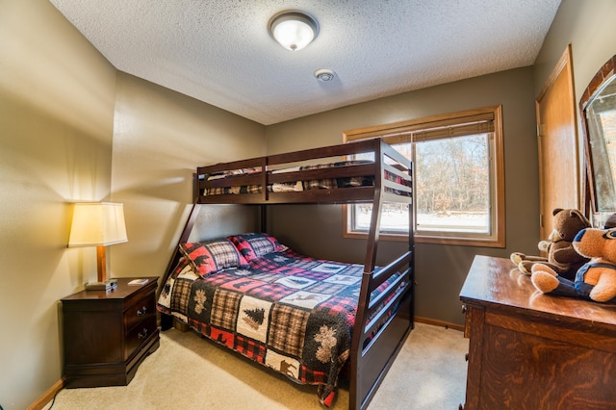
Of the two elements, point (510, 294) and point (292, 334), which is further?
point (292, 334)

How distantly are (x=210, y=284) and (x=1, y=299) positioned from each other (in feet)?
3.80

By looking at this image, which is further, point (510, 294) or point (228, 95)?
point (228, 95)

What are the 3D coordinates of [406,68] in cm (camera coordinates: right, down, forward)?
(90, -125, 224)

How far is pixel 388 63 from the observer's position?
2158 mm

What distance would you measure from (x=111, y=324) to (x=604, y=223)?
2740 mm

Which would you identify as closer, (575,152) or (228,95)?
(575,152)

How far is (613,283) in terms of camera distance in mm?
691

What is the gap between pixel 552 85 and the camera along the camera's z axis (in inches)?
67.3

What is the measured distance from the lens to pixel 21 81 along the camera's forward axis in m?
1.41

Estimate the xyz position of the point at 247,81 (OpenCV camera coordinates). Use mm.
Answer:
(-608, -1249, 2473)

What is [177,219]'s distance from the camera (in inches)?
105

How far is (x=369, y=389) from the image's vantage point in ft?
5.05

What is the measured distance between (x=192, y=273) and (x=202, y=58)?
1949mm

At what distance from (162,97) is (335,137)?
199 centimetres

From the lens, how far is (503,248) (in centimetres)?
224

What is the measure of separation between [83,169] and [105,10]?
1109 millimetres

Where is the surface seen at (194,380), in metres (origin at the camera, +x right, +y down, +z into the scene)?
(-0.80, 1.24, 1.73)

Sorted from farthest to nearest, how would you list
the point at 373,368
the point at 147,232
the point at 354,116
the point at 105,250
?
1. the point at 354,116
2. the point at 147,232
3. the point at 105,250
4. the point at 373,368

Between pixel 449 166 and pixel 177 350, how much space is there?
3.09 meters

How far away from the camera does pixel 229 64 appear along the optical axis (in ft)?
7.13

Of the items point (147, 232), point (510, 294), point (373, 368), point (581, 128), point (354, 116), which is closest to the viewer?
point (510, 294)

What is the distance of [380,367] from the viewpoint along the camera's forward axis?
1725 millimetres
